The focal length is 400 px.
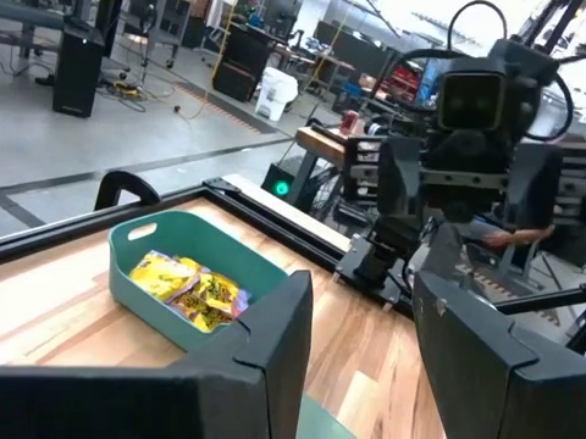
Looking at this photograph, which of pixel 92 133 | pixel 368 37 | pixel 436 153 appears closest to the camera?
pixel 436 153

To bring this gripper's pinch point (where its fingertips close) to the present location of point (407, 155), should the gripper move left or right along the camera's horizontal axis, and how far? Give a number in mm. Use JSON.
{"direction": "right", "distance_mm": 61}

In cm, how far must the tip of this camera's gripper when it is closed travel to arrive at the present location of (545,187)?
20.0

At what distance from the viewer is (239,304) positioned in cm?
52.2

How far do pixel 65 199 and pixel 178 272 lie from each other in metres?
2.018

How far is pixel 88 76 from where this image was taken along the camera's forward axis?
3158mm

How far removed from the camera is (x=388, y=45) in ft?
15.830

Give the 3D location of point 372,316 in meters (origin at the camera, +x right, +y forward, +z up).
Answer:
(0.138, 0.669, -0.167)

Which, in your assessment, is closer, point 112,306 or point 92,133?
point 112,306

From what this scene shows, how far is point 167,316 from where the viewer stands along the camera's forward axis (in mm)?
438

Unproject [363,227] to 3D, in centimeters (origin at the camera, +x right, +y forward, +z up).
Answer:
(50.7, 281.4, -5.7)

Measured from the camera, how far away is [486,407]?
6.4 cm

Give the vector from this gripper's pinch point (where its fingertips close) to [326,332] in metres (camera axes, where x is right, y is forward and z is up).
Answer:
(0.030, 0.473, -0.147)

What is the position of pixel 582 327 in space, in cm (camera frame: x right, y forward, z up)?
(47.7, 60.3, -17.8)

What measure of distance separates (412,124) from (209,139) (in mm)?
3876

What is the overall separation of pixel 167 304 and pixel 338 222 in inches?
97.37

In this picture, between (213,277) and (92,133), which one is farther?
(92,133)

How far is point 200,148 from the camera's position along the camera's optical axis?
3716 millimetres

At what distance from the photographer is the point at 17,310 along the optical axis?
1.402 feet

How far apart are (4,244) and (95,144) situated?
2.745 meters

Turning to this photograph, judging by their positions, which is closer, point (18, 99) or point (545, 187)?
point (545, 187)

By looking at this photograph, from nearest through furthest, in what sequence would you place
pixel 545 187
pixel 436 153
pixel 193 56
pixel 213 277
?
pixel 545 187 → pixel 436 153 → pixel 213 277 → pixel 193 56

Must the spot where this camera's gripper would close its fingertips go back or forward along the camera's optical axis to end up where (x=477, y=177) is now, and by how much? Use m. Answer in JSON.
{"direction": "forward", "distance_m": 0.172}

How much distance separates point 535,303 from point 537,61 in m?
0.453

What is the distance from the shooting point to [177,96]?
4.892 meters

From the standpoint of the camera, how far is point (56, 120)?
3060 mm

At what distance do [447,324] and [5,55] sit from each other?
185.60 inches
